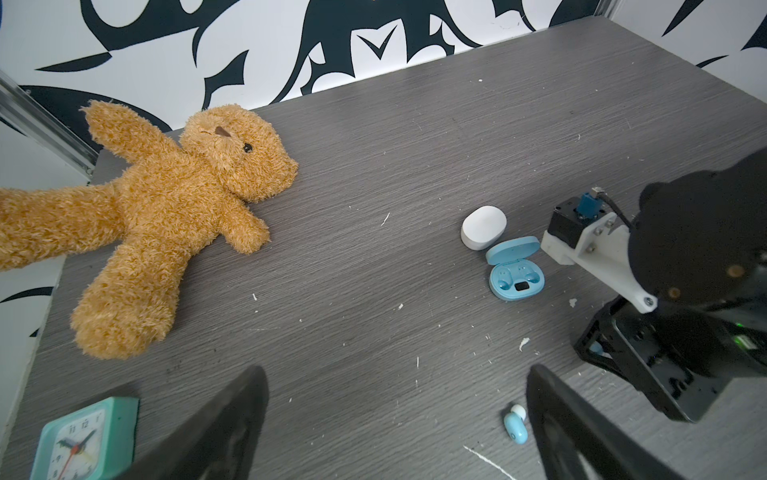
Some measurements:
**Question:** Reading the image from its top edge downward, does the teddy bear come before the teal clock?
(a) no (b) yes
**Answer:** (b) yes

**Question:** Does the teddy bear come before or after the image centre in a left-to-right scan?
(a) after (b) before
**Answer:** (b) before

**Question:** Using screen coordinates where y increases downward, is the dy needed to move a cursor from the teddy bear to the teal clock positive or negative?
(a) positive (b) negative
**Answer:** (a) positive

**Question:** Would turning the camera left swing it away from or toward the teddy bear?
(a) away from (b) toward
**Answer:** (b) toward

